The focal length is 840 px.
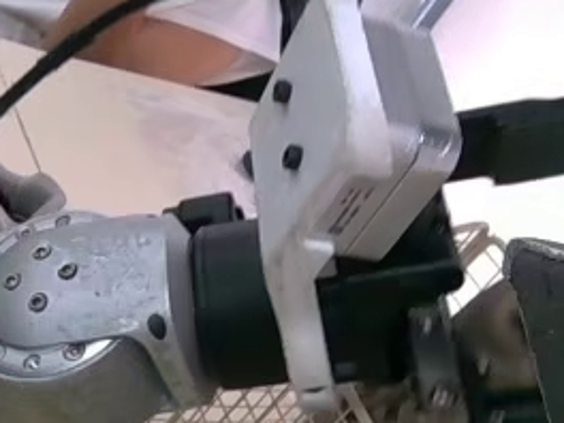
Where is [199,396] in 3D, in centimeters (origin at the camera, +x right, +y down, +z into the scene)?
(-2.4, 5.1, 23.2)

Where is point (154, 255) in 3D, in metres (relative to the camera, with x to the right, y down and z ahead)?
(-0.035, 0.011, 0.221)

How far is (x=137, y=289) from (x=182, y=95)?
0.62 m

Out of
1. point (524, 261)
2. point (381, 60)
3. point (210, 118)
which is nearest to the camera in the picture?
point (524, 261)

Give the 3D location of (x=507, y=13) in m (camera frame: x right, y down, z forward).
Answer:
(0.267, -0.240, 1.066)

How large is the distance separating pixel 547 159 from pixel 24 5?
78.7 centimetres

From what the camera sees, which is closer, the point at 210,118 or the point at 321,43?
the point at 321,43

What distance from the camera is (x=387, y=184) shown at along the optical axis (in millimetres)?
171

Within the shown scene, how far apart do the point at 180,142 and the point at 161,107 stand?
53 millimetres

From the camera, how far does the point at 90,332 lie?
8.34 inches

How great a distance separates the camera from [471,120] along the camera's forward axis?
0.720 ft

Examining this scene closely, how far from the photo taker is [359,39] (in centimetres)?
17.7

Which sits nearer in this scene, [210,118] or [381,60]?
[381,60]

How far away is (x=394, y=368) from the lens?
0.22m

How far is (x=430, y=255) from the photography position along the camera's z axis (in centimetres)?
20.2

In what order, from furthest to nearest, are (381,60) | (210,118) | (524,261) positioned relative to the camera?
(210,118) → (381,60) → (524,261)

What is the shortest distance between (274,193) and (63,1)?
0.79m

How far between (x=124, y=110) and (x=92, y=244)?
525 mm

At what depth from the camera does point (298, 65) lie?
18.9cm

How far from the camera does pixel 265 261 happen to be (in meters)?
0.19

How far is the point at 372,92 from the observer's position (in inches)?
6.67

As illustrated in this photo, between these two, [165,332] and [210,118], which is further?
[210,118]
